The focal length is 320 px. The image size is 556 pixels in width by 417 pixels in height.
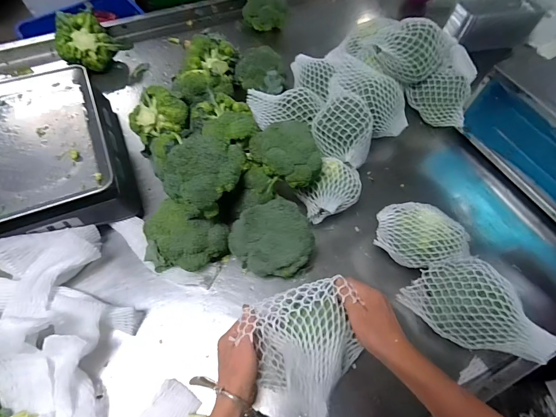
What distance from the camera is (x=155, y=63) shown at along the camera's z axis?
80.6 cm

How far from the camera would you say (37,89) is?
622mm

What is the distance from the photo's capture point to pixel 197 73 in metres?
0.653

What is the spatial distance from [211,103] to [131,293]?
0.375 meters

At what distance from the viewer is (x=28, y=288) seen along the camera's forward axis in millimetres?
493

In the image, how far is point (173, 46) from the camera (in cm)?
83.2

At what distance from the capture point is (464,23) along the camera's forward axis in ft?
2.600

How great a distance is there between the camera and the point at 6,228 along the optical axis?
1.682 feet

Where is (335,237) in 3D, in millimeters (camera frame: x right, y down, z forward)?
(112, 56, 616)

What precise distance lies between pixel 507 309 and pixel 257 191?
0.408 m

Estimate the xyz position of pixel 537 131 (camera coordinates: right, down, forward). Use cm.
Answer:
(47.3, -14.1, 58.0)

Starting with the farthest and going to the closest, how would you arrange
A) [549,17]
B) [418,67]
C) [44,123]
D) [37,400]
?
[549,17]
[418,67]
[44,123]
[37,400]

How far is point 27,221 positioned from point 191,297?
0.290m

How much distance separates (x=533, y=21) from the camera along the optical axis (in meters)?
0.793

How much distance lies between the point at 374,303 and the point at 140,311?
379 millimetres

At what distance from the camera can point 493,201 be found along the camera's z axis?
675mm

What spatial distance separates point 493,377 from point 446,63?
723 mm

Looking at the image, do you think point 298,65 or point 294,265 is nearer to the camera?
point 294,265

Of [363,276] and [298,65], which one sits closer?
[363,276]

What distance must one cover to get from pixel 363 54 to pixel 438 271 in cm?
49.1

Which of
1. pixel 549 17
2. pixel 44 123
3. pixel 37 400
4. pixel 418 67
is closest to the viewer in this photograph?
pixel 37 400

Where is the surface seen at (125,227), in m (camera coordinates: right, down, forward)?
(-0.285, 0.036, 0.595)

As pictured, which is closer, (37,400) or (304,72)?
(37,400)
